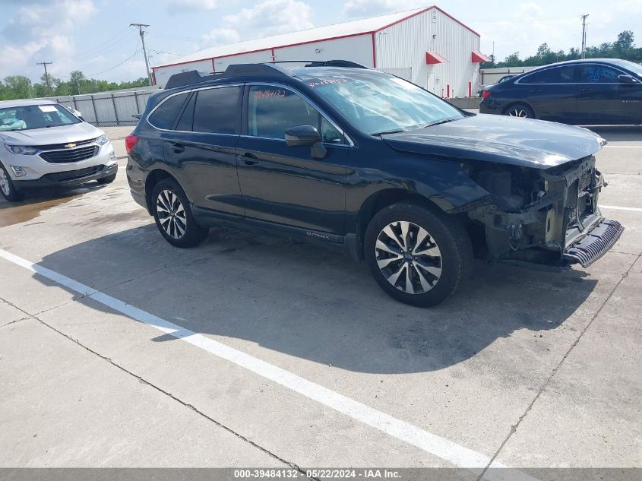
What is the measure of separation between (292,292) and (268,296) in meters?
0.22

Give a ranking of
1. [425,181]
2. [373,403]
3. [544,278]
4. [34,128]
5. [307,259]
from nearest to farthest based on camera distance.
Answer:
[373,403] → [425,181] → [544,278] → [307,259] → [34,128]

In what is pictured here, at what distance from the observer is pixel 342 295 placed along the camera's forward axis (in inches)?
186

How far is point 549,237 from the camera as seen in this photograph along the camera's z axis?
153 inches

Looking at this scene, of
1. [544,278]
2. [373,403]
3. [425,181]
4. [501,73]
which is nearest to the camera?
[373,403]

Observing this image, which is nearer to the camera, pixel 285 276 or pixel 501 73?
pixel 285 276

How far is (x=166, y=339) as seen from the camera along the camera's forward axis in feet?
13.7

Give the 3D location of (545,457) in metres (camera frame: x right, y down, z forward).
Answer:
(1.09, 1.05, 2.66)

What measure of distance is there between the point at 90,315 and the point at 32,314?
1.94 ft

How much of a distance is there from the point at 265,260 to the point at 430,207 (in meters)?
2.26

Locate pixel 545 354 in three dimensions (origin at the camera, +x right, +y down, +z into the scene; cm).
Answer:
(145, 74, 355)

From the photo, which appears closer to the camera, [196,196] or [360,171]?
[360,171]

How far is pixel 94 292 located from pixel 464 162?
3.64m

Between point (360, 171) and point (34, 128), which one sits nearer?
point (360, 171)

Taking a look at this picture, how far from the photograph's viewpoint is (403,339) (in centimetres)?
388

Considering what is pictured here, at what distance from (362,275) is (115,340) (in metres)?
2.21

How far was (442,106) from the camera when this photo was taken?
5527mm

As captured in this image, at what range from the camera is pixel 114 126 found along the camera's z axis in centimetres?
3180

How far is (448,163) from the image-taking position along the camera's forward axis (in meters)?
3.94

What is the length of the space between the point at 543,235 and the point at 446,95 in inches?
1493

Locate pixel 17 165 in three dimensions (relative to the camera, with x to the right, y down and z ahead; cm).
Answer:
(-536, -133, 968)

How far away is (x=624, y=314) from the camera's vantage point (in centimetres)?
396

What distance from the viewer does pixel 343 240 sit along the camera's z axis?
4645mm
